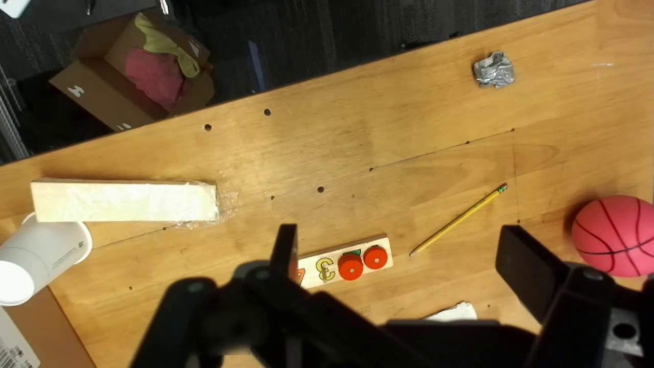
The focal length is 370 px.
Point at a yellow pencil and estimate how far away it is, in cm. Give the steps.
Location: (460, 219)
Edges: (409, 256), (506, 185)
Size in pixels = √((506 − 409)² + (256 − 185)²) = 120 px
Physical size ≈ 18.2 cm
Depth = focal length × physical size / size in pixels = 370 × 18.2 / 120 = 56.1 cm
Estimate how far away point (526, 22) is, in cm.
48.7
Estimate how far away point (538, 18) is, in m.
0.487
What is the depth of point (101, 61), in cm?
116.8
